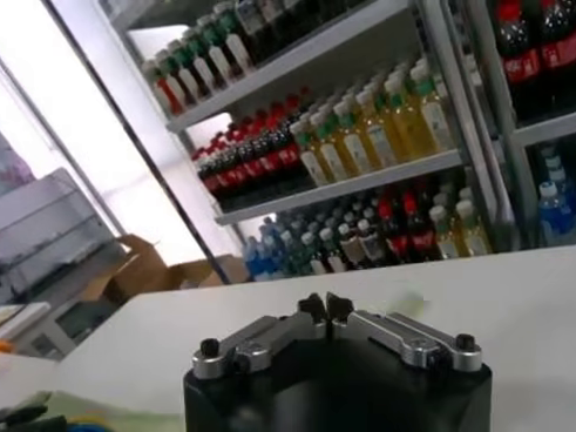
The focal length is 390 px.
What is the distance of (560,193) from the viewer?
820 mm

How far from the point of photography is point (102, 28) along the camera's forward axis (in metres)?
2.168

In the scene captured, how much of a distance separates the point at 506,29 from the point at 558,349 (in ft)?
2.206

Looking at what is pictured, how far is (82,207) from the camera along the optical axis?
3.257 m

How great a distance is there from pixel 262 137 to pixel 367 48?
416 millimetres

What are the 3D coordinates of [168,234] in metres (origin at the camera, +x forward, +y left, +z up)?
(2.899, 0.864, -0.133)

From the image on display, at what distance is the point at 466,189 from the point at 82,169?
290.2 cm

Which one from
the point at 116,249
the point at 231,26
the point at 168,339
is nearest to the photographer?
the point at 168,339

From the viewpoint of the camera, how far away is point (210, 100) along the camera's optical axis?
1.173m

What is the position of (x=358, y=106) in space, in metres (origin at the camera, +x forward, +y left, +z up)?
(1.001, -0.184, 0.284)

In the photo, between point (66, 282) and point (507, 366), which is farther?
point (66, 282)

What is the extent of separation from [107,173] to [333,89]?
7.186ft

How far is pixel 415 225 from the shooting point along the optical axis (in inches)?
39.89

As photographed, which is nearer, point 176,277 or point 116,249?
point 176,277

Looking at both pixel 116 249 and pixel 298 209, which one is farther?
pixel 116 249

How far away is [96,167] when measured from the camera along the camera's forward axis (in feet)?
9.649

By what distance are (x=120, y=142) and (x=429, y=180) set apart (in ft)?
7.183

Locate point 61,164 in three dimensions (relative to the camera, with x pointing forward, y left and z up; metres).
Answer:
(3.117, 1.738, 0.392)

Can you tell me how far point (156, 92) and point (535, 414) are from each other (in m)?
1.336

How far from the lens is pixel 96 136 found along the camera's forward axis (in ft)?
9.017

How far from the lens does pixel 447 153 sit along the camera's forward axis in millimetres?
875

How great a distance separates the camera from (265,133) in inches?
46.19

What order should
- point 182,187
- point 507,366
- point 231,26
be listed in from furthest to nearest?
point 182,187, point 231,26, point 507,366
